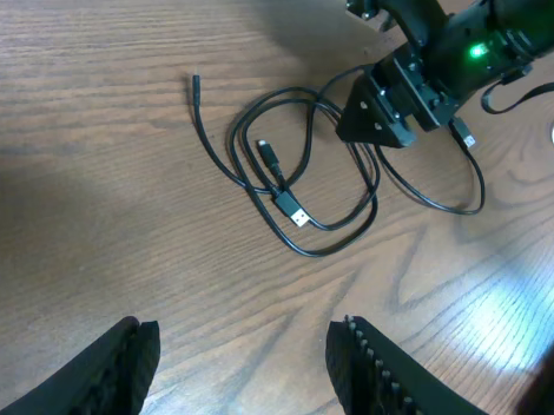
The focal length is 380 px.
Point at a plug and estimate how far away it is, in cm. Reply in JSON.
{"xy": [284, 202], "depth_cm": 33.8}
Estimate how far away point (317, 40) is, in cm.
45.5
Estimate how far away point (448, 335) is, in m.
0.368
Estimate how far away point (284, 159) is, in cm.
36.3
